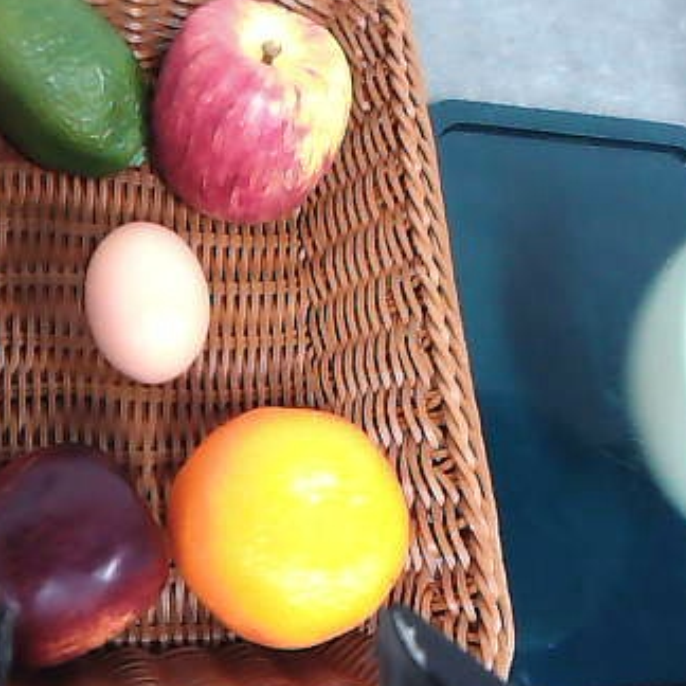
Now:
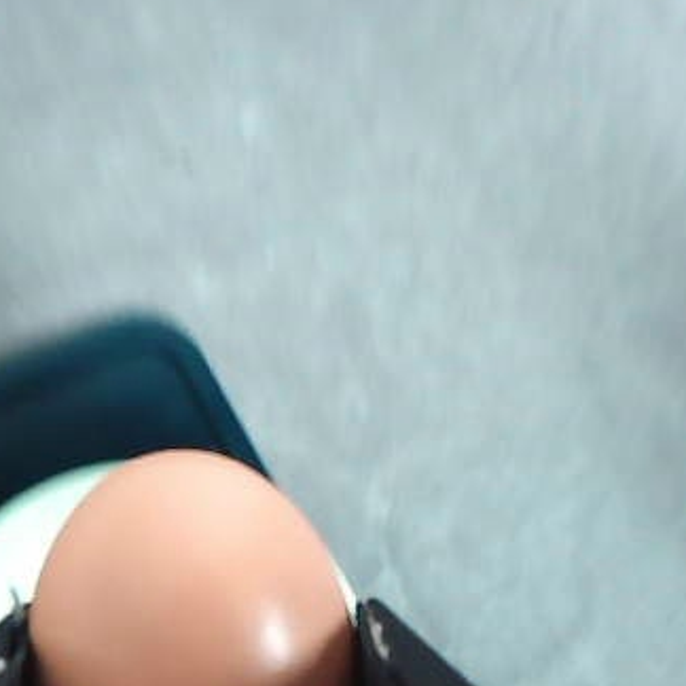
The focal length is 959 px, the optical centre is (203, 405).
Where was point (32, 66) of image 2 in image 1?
out of view
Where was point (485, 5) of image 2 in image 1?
out of view
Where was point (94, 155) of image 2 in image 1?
[679, 25]
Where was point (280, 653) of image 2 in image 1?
out of view
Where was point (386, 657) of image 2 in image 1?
on the gripper
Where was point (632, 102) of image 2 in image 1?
out of view
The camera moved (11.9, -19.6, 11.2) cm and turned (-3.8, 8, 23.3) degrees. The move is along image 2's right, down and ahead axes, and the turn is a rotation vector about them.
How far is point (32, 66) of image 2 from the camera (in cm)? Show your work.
Match in image 1: out of view, so can't triangulate
Depth by eye ≈ 40.7 cm
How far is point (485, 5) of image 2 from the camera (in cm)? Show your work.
Match in image 1: out of view, so can't triangulate
Depth by eye ≈ 48.9 cm
